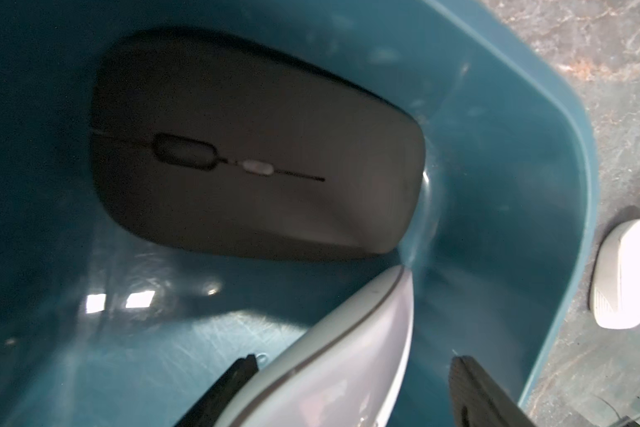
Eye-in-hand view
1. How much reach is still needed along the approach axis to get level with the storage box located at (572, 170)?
0.018 metres
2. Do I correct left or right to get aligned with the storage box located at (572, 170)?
right
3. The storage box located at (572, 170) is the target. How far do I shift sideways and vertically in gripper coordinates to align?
right by 0.066 metres, then up by 0.062 metres
